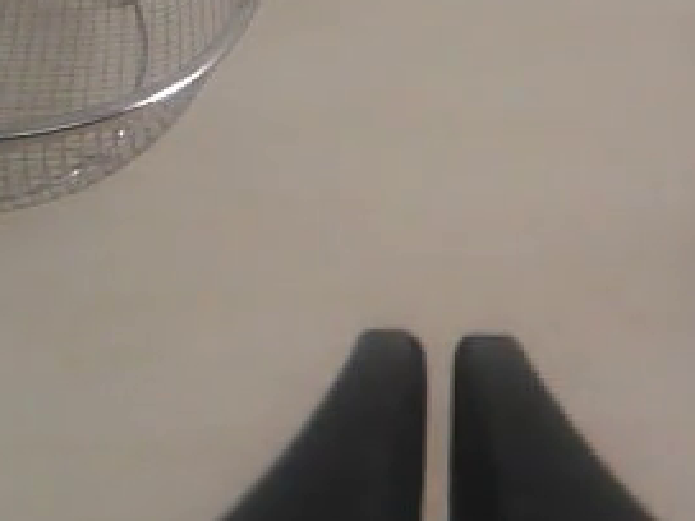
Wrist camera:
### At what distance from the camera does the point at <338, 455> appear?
Approx. 10.2cm

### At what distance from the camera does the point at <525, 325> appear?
Approx. 44.4cm

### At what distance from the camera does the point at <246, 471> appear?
Approx. 38.2cm

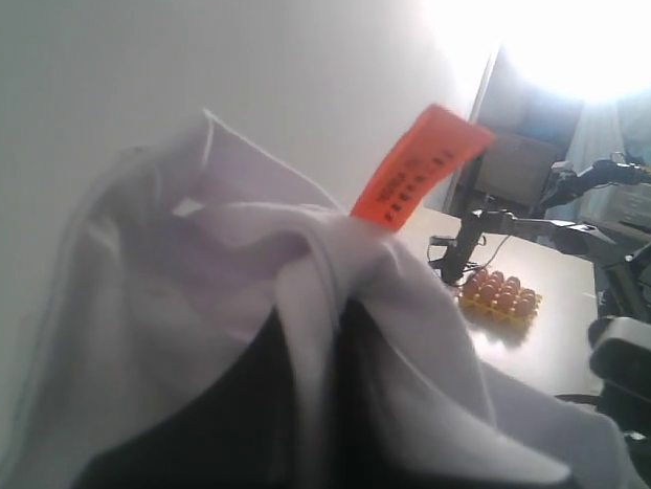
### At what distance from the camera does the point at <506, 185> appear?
Approx. 417.0cm

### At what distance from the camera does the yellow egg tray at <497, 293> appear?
Approx. 147.6cm

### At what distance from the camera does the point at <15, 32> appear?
Approx. 40.1cm

